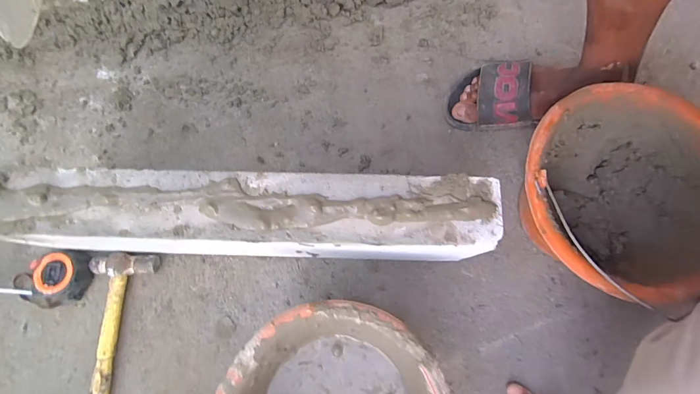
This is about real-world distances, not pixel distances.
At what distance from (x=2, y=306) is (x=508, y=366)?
0.77m

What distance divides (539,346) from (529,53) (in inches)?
19.17

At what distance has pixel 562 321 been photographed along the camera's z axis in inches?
21.30

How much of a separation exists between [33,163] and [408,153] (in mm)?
638

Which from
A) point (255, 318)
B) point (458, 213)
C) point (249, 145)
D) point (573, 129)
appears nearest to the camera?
point (458, 213)

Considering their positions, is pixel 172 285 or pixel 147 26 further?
pixel 147 26

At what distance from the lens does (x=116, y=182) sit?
39.5cm

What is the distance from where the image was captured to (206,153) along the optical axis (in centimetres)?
61.3

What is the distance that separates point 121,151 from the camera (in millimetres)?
618

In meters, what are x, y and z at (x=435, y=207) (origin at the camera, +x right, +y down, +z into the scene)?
(0.089, 0.011, 0.378)

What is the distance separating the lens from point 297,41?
66.7cm

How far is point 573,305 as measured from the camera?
0.55 meters

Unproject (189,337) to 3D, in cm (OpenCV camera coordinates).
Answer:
(-23.8, 20.9, 54.5)

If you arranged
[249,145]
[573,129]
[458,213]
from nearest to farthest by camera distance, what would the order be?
[458,213], [573,129], [249,145]

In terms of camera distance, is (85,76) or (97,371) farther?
(85,76)

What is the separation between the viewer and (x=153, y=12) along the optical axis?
653mm

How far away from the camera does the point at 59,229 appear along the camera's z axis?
1.264ft

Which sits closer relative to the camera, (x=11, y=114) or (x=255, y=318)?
(x=255, y=318)

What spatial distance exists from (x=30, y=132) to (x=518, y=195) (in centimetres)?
82.8

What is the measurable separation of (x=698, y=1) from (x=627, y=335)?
613 mm

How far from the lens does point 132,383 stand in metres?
0.53

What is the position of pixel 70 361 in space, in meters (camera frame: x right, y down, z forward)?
(-0.411, 0.242, 0.540)

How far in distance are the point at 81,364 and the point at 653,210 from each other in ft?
2.76
